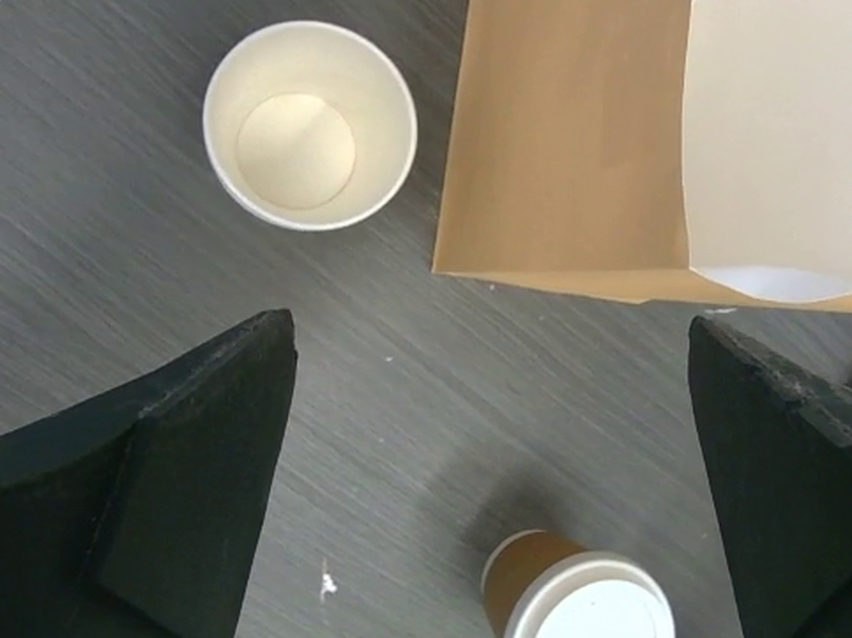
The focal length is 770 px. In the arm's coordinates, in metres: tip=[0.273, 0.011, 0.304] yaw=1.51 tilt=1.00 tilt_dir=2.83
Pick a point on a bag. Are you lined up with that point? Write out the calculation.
Bag: pixel (748, 140)
Going straight down, the gripper lands at: (308, 318)
Error right in the image ≈ 0.074 m
Error up in the image ≈ 0.048 m
Image right, in the arm's axes = (cos(yaw), sin(yaw)) = (cos(1.51), sin(1.51)) = (0.061, 0.998)
Image up, in the arm's axes = (-sin(yaw), cos(yaw)) = (-0.998, 0.061)
Move = error right * image right + error up * image up = 0.074 * (0.061, 0.998) + 0.048 * (-0.998, 0.061) = (-0.043, 0.077) m
New position = tip + move = (0.273, 0.011) + (-0.043, 0.077) = (0.230, 0.088) m
Distance to move = sqrt((-0.043)^2 + 0.077^2) = 0.088 m
Lined up (within 0.02 m)? 0.088 >= 0.02, so no
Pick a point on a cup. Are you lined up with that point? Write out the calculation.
Cup: pixel (311, 122)
Going straight down, the gripper lands at: (308, 318)
Error right in the image ≈ -0.003 m
Error up in the image ≈ 0.104 m
Image right, in the arm's axes = (cos(yaw), sin(yaw)) = (cos(1.51), sin(1.51)) = (0.061, 0.998)
Image up, in the arm's axes = (-sin(yaw), cos(yaw)) = (-0.998, 0.061)
Move = error right * image right + error up * image up = -0.003 * (0.061, 0.998) + 0.104 * (-0.998, 0.061) = (-0.104, 0.003) m
New position = tip + move = (0.273, 0.011) + (-0.104, 0.003) = (0.169, 0.014) m
Distance to move = sqrt((-0.104)^2 + 0.003^2) = 0.104 m
Lined up (within 0.02 m)? 0.104 >= 0.02, so no
